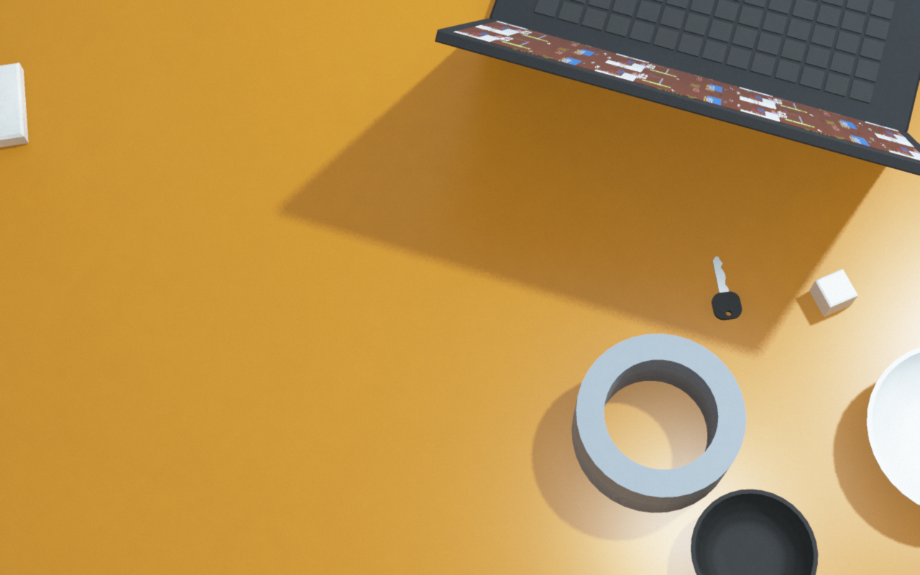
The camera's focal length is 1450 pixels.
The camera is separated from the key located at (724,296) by 1.041 m.
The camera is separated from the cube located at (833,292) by 1.020 m.
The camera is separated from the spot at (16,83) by 1.094 m.
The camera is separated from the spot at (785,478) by 0.995 m.
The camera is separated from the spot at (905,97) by 1.087 m.
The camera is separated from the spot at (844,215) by 1.066 m.
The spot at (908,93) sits 1.088 m from the camera.
